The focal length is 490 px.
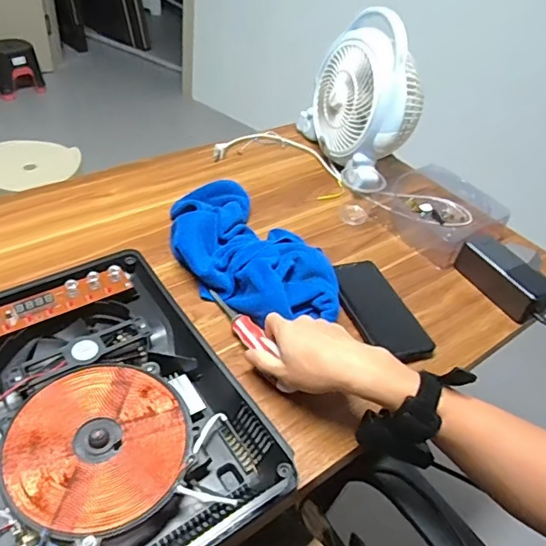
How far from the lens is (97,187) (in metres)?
0.798

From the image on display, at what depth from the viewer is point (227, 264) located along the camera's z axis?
637 millimetres

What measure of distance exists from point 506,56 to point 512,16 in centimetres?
14.4

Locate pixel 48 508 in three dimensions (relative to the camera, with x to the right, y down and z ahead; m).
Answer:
(-0.174, 0.183, 0.377)

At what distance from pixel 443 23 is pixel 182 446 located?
1095 mm

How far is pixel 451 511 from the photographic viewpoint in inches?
22.07

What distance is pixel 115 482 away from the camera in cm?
40.4

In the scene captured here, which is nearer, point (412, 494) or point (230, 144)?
point (412, 494)

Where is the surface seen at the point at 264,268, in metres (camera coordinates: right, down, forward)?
(-0.011, -0.006, 0.605)

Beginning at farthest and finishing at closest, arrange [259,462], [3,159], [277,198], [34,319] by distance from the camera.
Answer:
[3,159], [277,198], [34,319], [259,462]

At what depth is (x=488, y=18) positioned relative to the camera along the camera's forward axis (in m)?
0.981

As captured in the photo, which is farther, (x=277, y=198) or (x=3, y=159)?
(x=3, y=159)

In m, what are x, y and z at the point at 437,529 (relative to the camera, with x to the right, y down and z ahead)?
(0.175, 0.274, 0.539)

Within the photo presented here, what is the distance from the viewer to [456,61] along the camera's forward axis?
1165 millimetres

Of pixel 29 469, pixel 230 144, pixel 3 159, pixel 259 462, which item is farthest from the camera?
pixel 3 159

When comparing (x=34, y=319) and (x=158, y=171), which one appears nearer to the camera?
(x=34, y=319)

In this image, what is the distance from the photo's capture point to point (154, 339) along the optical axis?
1.805 ft

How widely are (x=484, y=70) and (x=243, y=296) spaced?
2.768 ft

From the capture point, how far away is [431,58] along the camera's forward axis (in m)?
1.240

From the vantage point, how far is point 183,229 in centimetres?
65.1

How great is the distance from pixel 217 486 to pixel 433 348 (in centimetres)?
31.4

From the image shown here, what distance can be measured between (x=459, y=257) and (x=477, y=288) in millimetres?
52

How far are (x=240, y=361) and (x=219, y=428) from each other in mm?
98
